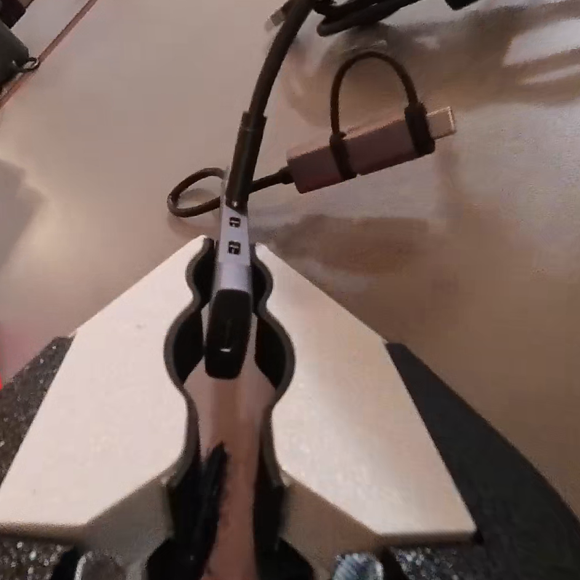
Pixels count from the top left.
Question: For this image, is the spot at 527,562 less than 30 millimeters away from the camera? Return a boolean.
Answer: False

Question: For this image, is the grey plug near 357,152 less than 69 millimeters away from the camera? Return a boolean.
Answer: False

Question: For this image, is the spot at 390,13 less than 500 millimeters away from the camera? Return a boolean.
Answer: True

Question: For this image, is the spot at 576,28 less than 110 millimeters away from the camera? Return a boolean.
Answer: False

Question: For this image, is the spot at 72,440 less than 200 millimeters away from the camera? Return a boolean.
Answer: True

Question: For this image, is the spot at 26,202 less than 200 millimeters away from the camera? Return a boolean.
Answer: False

